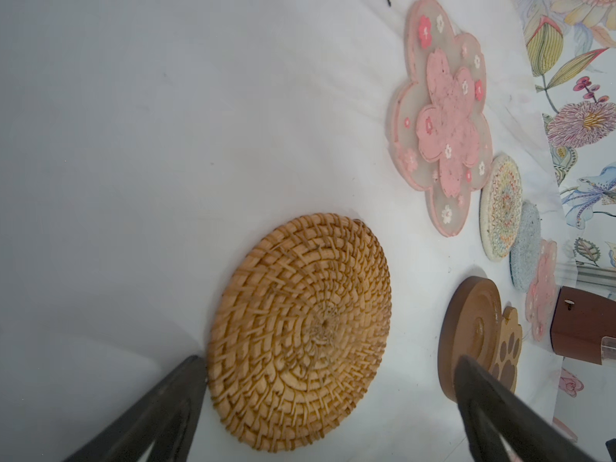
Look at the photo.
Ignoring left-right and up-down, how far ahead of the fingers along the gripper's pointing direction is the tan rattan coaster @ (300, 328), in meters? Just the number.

0.03

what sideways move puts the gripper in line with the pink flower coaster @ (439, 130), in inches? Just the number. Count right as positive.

3

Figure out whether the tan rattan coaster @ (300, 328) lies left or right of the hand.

left

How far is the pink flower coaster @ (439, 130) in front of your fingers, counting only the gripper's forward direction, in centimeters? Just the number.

14

